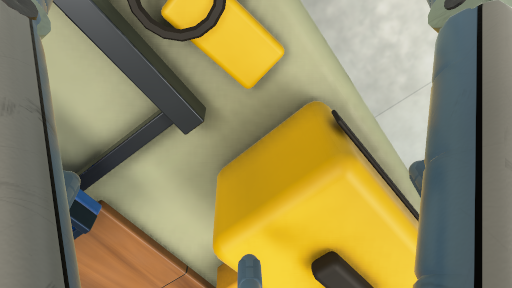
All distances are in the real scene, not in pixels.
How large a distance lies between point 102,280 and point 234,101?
0.287m

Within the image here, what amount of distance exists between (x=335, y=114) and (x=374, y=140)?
109 millimetres

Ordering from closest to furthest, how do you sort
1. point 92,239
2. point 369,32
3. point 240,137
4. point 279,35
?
1. point 279,35
2. point 240,137
3. point 92,239
4. point 369,32

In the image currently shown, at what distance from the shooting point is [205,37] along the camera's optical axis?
287mm

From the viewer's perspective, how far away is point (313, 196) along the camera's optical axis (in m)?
0.248

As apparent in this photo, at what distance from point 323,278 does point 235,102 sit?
17.5 cm

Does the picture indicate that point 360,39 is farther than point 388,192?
Yes

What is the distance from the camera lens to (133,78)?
0.289 m

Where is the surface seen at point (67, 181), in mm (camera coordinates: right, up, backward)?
(-95, -19, -175)

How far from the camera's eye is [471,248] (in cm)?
4.1

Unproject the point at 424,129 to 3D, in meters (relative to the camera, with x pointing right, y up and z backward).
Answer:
(0.596, 0.051, -1.226)

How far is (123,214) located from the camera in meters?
0.399

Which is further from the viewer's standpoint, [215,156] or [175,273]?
[175,273]

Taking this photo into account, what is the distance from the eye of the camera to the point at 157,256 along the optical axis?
415 mm

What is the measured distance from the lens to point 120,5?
28.8 centimetres

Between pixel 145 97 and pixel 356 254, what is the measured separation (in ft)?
0.768

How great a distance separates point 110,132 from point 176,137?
6.5 cm

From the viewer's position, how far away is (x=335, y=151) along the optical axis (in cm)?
25.1

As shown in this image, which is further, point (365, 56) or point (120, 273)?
point (365, 56)

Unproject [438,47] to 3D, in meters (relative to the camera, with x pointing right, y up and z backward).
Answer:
(0.034, 0.018, -0.065)

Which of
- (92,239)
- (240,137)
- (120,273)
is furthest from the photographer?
(120,273)

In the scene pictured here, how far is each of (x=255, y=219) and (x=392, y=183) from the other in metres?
0.131

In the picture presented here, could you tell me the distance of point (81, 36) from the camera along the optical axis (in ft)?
0.980
